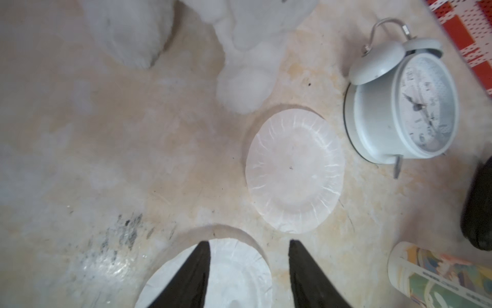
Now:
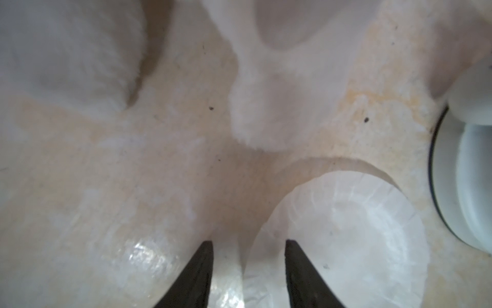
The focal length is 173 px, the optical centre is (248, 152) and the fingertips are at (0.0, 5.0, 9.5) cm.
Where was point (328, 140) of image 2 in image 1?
[290, 93]
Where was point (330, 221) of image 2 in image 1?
[292, 140]
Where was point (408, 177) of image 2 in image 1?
[333, 119]
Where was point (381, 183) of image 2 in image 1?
[318, 117]
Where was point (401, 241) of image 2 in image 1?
[329, 152]
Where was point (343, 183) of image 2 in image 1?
[298, 116]
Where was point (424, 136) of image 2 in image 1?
[340, 96]
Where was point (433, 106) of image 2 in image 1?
[344, 81]
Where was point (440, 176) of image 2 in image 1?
[348, 118]
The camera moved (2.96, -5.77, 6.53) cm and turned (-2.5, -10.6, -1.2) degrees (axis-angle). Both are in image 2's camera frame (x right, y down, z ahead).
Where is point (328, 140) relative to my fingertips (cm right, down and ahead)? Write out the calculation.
Match in image 1: (290, 93)
Lens distortion: small, but non-square pixels can throw off triangulation
Depth by eye ≈ 10.5 cm
Right of the camera = (x − centre x) × depth / focal length = (328 − 248) × 10.5 / 173 = 4.9 cm
Down from the camera = (y − centre y) × depth / focal length = (140 − 152) × 10.5 / 173 = -0.7 cm
From the fingertips = (right, down, depth) − fingertips = (4.9, -0.7, 10.5) − (0.0, 5.0, 9.5) = (4.9, -5.7, 1.0) cm
If I closed now, would that point be between the fingertips? no
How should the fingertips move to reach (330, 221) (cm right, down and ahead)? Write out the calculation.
Match in image 1: (292, 140)
Lens distortion: small
Without the rotation = (292, 140) rotated by (2.5, 10.6, 1.2) degrees = (329, 133)
Parallax in y = 133 − 221 = -88 px
Pixels from centre = 133 − 152 = -19 px
Depth = (focal length × move down − pixels from centre × move ahead) / parallax = (173 × (-5.77) − (-19) × 6.53) / (-88) = (-998.21 − (-124.07)) / (-88) = -874.14 / (-88) = 9.9 cm
Right of the camera ≈ 4.7 cm
Down from the camera ≈ 3.7 cm
From the fingertips = (right, down, depth) − fingertips = (4.7, 3.7, 9.9) − (0.0, 5.0, 9.5) = (4.7, -1.3, 0.4) cm
If I closed now, would that point be between the fingertips? maybe
